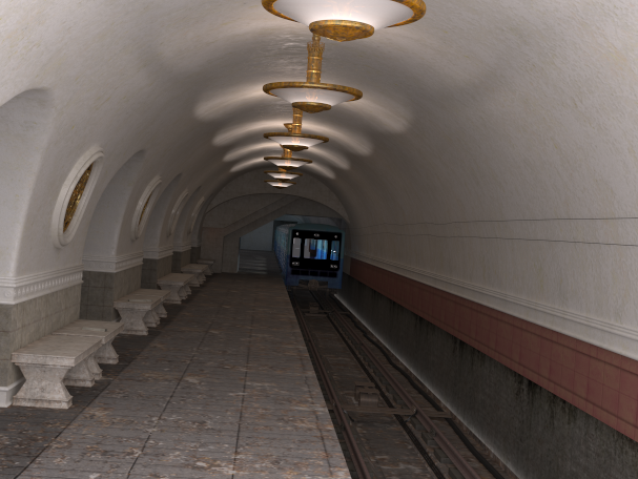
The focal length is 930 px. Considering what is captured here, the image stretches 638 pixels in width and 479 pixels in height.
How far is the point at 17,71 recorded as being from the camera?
6.44 metres

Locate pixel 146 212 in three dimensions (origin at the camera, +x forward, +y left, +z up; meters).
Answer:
(16.83, 3.13, 0.49)

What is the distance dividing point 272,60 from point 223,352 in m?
4.43

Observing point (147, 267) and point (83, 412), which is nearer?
point (83, 412)

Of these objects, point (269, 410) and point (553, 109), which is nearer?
point (553, 109)

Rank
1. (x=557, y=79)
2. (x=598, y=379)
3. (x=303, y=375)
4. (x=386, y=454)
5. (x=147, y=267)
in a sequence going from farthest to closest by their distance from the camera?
(x=147, y=267) → (x=386, y=454) → (x=303, y=375) → (x=598, y=379) → (x=557, y=79)

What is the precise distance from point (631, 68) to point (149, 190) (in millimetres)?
10657

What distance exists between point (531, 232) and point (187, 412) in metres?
4.57

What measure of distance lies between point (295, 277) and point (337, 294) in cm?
512

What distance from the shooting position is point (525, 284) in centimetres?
1154

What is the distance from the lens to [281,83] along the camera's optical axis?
895 centimetres

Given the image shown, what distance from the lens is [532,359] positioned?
11110 mm

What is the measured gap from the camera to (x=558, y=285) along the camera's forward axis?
10234mm

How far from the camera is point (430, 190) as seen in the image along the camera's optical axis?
16208mm

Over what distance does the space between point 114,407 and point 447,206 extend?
25.7ft

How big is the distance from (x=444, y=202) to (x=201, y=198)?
44.9 ft

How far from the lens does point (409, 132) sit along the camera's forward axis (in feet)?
46.9

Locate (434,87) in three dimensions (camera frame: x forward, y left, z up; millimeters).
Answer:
(10878, -1342, 1767)

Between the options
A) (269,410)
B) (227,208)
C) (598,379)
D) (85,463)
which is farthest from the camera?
(227,208)

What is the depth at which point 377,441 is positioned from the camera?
45.0 ft

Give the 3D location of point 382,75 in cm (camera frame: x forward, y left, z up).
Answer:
(1165, -79, 205)

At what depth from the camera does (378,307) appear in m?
26.2

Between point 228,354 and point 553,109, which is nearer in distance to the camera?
point 553,109
